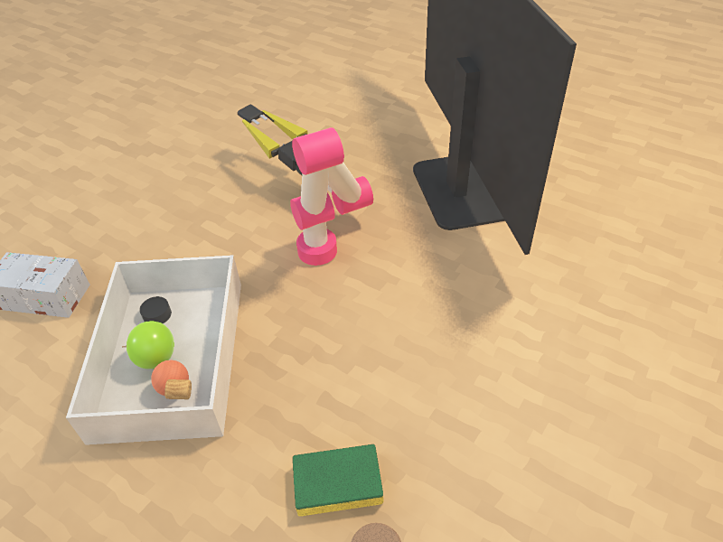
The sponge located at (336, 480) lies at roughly 82 cm from the camera.
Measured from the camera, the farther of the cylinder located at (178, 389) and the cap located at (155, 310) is the cap.
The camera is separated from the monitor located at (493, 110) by 103 cm.
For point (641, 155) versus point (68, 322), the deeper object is point (641, 155).
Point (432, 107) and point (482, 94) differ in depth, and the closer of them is point (482, 94).
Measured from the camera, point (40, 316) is 107 cm away.
